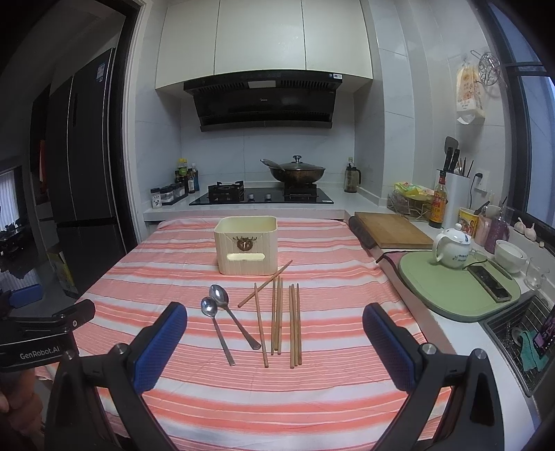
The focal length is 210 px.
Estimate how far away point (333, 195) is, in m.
1.23
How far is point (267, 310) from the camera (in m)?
0.44
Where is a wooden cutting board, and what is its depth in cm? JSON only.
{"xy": [392, 230], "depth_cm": 63.3}
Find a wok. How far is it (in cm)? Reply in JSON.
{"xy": [295, 172], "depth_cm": 105.7}
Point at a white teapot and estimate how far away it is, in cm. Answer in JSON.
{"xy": [451, 245], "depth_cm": 38.7}
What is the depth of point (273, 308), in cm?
43.7
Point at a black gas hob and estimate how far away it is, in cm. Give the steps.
Position in the image: (234, 193)
Opposite edges: (206, 193), (323, 192)
Span in pixels = sqrt((323 - 206)^2 + (193 - 192)^2) = 117 px
Physical span: about 69.2 cm
Distance = focal length * physical span / span in pixels = 210 * 69.2 / 117 = 124.2 cm
